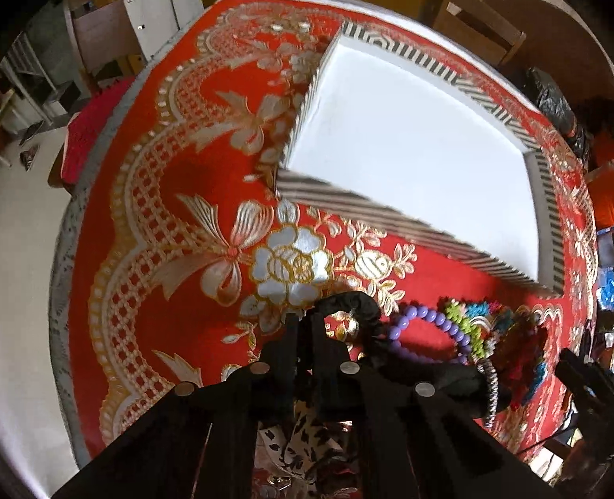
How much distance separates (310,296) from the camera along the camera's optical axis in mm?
147

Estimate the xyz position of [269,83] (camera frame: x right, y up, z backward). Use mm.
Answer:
(-33, 150, -179)

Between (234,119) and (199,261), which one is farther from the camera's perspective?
(234,119)

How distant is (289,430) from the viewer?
0.321 ft

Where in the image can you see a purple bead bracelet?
[435, 318]

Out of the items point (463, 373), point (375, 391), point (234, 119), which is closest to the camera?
point (375, 391)

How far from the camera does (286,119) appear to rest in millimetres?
173

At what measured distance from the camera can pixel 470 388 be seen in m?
0.11

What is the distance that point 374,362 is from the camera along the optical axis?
137 mm

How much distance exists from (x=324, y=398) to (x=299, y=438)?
0.05m

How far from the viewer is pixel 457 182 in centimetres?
18.9

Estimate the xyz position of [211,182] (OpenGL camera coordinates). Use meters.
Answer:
(-0.065, 0.045, -0.151)

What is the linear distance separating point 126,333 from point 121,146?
0.484ft

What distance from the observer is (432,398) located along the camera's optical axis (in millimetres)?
58

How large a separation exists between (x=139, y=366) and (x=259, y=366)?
107mm

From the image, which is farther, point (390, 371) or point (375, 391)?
point (390, 371)

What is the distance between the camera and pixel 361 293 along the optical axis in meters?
0.14

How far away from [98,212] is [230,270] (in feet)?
0.39

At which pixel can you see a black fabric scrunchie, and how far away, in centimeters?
[360,304], 14.1 centimeters

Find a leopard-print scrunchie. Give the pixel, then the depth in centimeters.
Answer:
[301,439], 8.9 centimeters
